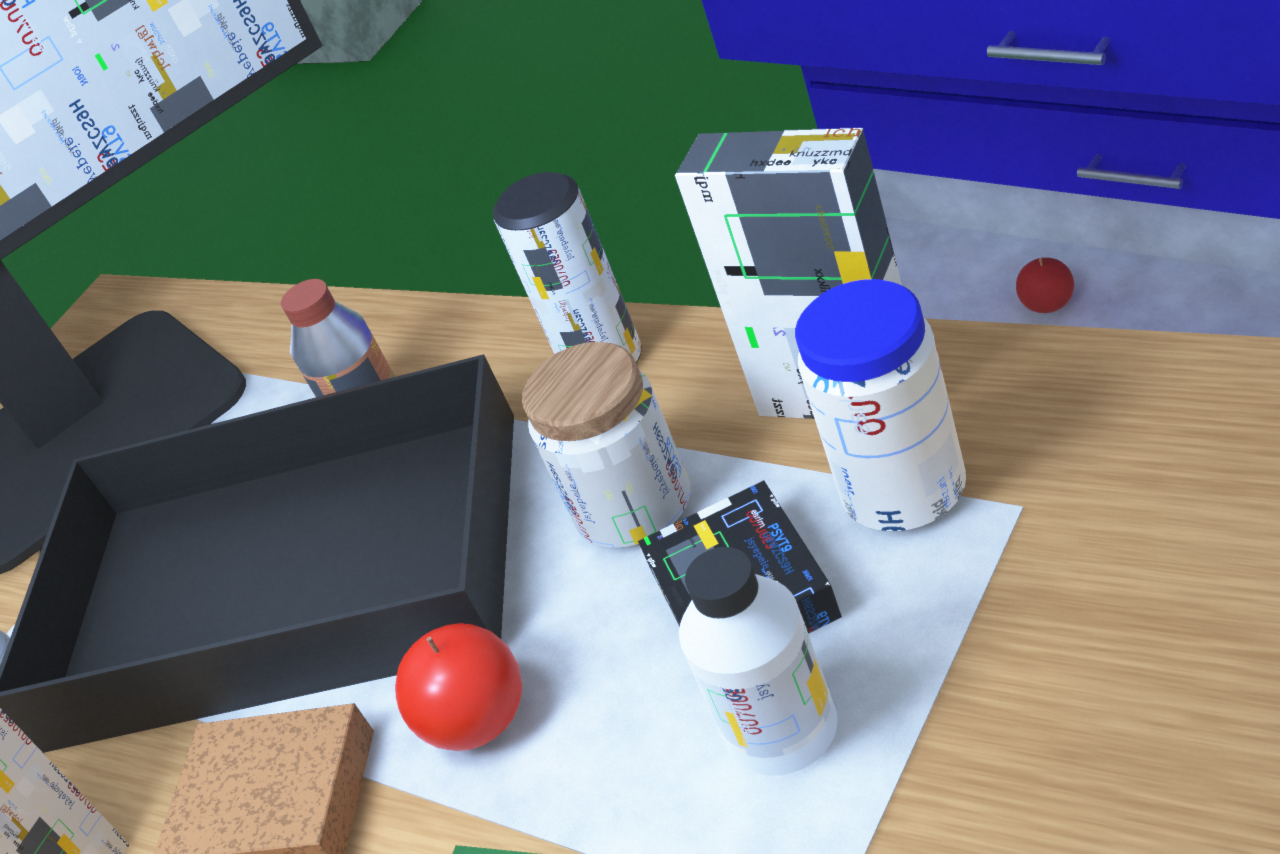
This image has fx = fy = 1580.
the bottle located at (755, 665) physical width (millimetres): 53
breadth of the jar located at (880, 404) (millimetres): 65
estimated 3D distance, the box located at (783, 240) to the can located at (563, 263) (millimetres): 159
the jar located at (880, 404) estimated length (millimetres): 133
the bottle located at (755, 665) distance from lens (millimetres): 691
